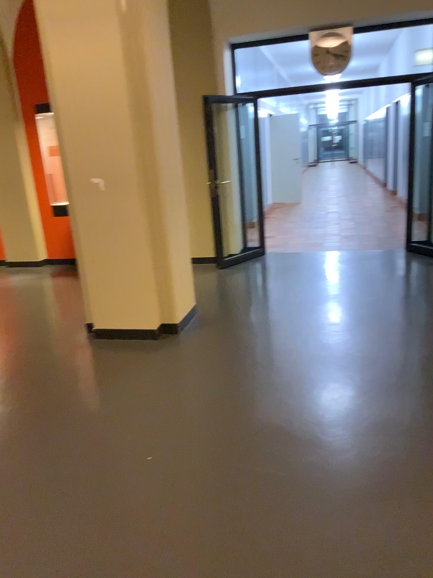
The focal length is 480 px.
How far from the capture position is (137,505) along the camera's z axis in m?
2.02

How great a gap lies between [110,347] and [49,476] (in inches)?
59.4

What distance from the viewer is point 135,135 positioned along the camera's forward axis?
3479mm

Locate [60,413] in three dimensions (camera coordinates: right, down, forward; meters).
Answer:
(-0.91, 0.76, 2.81)

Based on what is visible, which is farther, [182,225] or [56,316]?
[56,316]

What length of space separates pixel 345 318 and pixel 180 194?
66.3 inches

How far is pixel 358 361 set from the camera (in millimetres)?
3168

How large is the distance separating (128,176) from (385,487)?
2601 millimetres

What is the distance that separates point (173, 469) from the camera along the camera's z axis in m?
2.24

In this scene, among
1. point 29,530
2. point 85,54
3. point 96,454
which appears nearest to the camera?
point 29,530

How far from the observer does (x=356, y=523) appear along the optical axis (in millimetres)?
1840

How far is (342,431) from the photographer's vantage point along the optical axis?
7.95ft

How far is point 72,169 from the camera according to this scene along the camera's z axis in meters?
3.61

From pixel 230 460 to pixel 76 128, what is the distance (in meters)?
2.54

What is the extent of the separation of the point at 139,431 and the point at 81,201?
6.20ft

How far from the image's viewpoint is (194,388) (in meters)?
3.00

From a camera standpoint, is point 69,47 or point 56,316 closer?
point 69,47

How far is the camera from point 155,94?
11.7 ft

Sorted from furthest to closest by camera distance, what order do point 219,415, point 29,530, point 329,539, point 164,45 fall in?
1. point 164,45
2. point 219,415
3. point 29,530
4. point 329,539

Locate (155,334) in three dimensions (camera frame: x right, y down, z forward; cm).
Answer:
(-49, 42, 389)

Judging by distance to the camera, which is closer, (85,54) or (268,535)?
(268,535)

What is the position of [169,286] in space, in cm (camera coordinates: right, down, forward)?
(-37, 3, 385)

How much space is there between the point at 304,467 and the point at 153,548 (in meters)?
0.76
